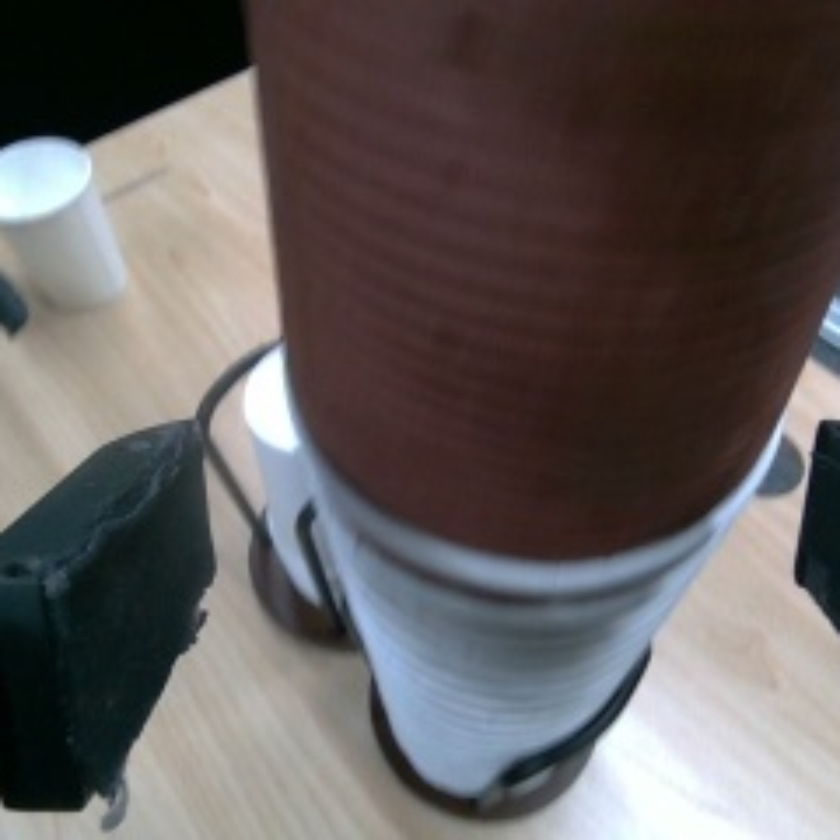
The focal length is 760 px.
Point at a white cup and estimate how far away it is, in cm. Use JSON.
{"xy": [33, 194], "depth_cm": 49.4}
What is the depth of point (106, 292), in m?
0.52
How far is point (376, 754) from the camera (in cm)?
35.2
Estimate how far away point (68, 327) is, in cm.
51.2
